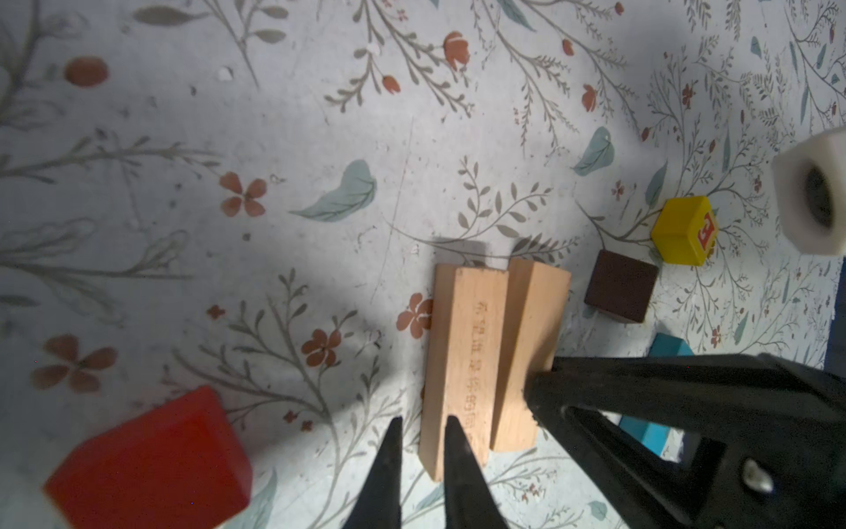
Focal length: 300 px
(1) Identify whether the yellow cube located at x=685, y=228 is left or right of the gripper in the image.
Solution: right
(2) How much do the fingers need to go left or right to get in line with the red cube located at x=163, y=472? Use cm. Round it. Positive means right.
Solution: -6
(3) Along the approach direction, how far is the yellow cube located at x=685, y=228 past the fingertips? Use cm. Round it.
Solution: 10
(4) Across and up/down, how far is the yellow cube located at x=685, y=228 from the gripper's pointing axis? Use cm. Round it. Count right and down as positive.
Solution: [15, -3]
